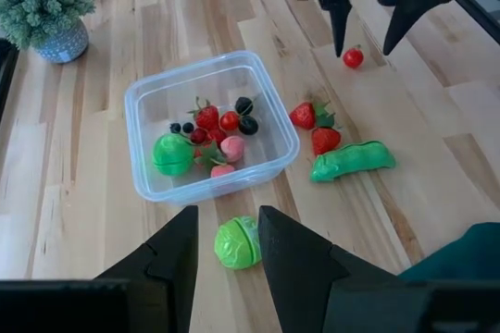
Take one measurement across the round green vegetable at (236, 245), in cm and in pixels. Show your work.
Physical span ~ 5.0 cm
Opposite edges: (233, 218), (240, 269)
Span in the image = sqrt((240 - 233)**2 + (269 - 218)**2) = 51 px
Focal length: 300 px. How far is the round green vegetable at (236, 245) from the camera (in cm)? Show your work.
Depth = focal length * physical span / span in the image = 300 * 5.0 / 51 = 29.4 cm
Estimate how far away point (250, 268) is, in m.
0.309
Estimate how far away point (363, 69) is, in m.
0.421
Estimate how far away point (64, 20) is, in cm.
44.9
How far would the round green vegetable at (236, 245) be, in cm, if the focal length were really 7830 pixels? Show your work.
Depth = focal length * physical span / span in the image = 7830 * 5.0 / 51 = 767.6 cm
